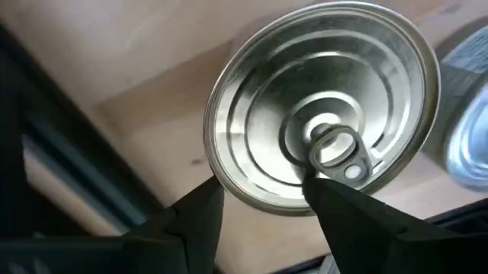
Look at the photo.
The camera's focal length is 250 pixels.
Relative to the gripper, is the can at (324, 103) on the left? no
